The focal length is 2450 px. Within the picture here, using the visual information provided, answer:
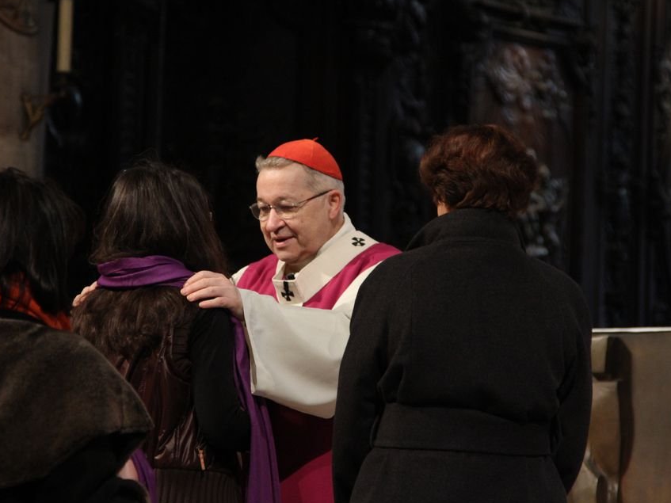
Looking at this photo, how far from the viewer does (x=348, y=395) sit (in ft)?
16.2

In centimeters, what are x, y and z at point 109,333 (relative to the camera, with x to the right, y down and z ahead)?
(-46, 17, 499)

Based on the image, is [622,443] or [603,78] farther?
[603,78]

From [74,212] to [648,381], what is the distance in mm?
3532

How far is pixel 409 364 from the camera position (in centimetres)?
476

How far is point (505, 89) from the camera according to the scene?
1636 centimetres

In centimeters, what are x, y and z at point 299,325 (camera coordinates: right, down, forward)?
(-9, 19, 616)

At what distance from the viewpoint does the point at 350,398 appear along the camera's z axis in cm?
494

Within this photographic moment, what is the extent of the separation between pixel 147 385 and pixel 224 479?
304 mm

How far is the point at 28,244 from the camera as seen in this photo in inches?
150

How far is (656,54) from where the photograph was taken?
61.3ft

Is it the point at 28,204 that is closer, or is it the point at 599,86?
the point at 28,204

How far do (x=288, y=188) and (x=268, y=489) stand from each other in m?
1.72

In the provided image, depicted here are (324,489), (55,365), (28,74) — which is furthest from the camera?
(28,74)

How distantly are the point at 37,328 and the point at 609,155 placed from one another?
1442cm

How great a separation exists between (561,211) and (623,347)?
33.3 feet

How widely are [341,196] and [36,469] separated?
3.73 meters

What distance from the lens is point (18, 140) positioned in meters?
8.96

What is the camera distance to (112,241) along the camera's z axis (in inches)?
204

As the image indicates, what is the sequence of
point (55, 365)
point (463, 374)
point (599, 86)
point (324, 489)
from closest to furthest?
1. point (55, 365)
2. point (463, 374)
3. point (324, 489)
4. point (599, 86)

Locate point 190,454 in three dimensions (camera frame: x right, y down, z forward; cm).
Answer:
(-30, 42, 506)

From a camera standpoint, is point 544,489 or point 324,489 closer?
point 544,489

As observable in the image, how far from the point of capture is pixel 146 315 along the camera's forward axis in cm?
500
